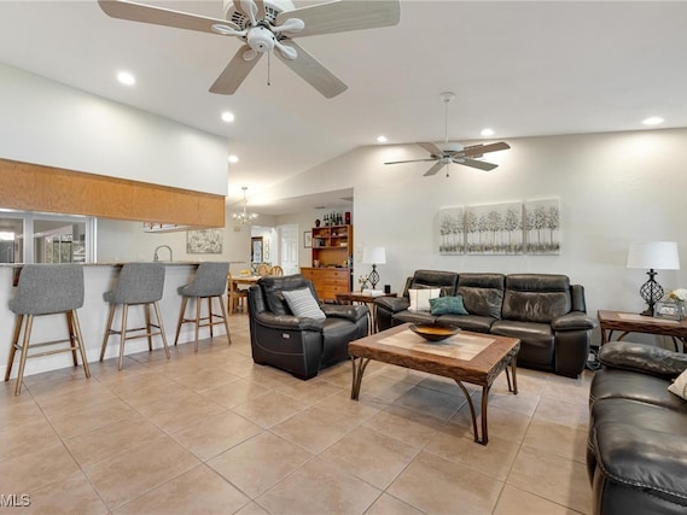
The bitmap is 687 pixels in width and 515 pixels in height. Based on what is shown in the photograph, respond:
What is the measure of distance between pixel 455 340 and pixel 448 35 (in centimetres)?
232

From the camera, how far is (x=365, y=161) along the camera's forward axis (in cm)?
584

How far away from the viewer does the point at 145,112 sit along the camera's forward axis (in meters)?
4.05

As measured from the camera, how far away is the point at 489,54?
2639 millimetres

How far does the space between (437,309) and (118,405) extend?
336 cm

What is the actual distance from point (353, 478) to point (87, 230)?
495cm

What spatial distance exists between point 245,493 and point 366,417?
1020mm

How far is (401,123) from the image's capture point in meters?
4.38

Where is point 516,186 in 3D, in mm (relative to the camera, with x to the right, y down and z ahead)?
(2326, -962, 4639)

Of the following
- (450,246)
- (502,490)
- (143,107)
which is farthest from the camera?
(450,246)

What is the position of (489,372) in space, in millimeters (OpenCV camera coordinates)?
(889, 701, 2092)

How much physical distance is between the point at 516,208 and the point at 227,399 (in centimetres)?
418

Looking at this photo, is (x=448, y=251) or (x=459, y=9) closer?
(x=459, y=9)

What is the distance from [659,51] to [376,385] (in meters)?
3.29

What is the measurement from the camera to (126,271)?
340cm

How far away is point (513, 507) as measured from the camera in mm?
1598

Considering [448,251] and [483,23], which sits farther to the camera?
[448,251]

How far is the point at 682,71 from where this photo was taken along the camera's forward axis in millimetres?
2682

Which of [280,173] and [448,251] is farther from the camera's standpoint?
[280,173]

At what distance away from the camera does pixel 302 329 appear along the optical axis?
9.92ft

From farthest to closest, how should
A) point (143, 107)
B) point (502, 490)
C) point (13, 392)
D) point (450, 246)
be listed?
point (450, 246)
point (143, 107)
point (13, 392)
point (502, 490)

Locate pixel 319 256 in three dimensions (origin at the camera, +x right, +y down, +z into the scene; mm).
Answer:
(-660, -30, 9038)

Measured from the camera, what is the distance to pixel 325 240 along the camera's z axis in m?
8.74
